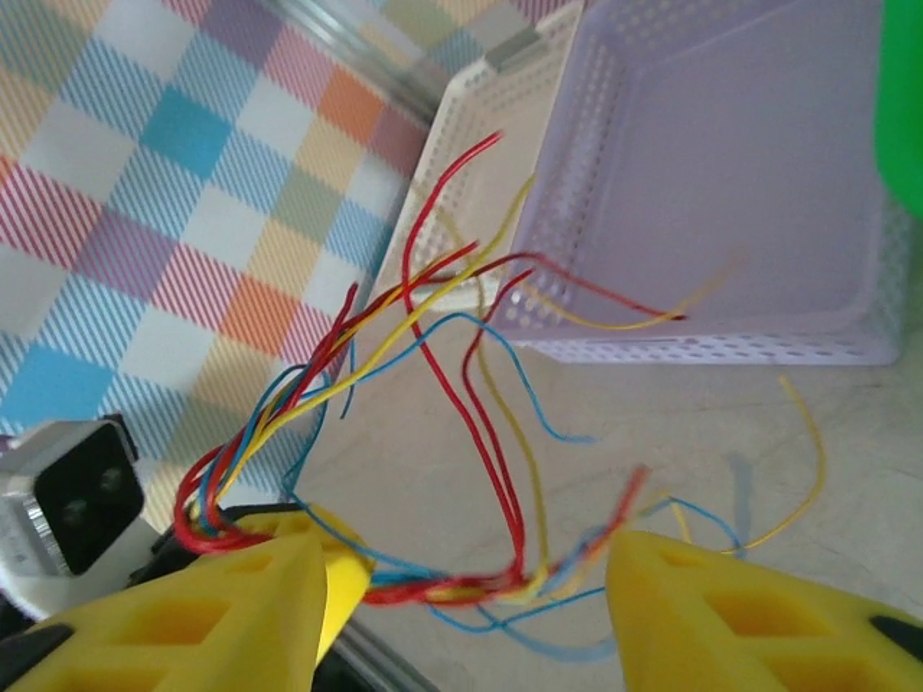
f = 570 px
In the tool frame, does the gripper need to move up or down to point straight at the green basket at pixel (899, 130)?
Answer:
up
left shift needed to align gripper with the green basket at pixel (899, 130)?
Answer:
no
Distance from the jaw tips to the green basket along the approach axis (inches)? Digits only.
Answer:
7.9
